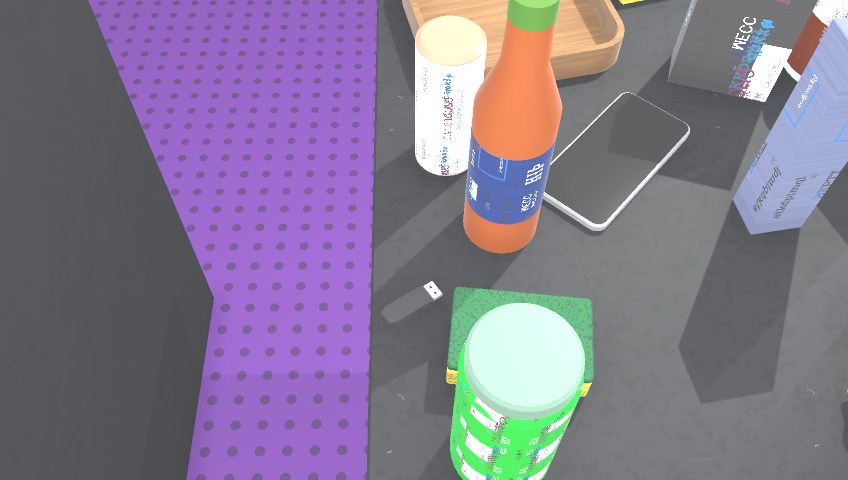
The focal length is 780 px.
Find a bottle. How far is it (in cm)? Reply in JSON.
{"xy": [513, 132], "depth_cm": 51.0}
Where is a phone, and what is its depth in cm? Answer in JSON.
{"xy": [612, 160], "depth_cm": 67.1}
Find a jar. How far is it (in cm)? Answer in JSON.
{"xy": [514, 393], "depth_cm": 39.9}
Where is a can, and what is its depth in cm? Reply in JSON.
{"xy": [446, 91], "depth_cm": 58.3}
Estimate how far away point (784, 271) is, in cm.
61.9
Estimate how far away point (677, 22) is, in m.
0.79
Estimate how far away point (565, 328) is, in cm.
42.0
